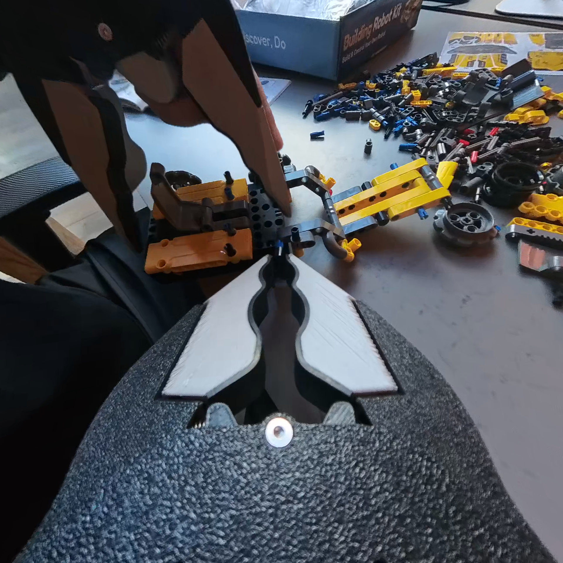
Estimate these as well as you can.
Input: I'd like the distance from the camera to the blue box at (320,39). Report lengths in cm.
Output: 28.7
Input: I'd like the distance from the camera to the booklet at (274,85). Report lengths in cm.
Output: 33.8
Input: I'd like the distance from the camera to the printed sheet at (502,52). Report lengths in cm.
Output: 31.0
Input: I'd like the distance from the camera to the yellow boom at (393,195). Report lengths in cm.
Output: 17.6
Input: I'd like the distance from the camera to the chair at (27,188). Report lengths in cm.
Output: 31.6
Input: I'd like the distance from the camera to point (294,400). Report lengths in cm.
Output: 13.6
Input: What distance separates the grey angled beam at (313,226) from the camera? Report lengths in cm.
Output: 15.3
Input: Does point (364,107) sit beyond the 10 centimeters mark from the camera?
Output: yep
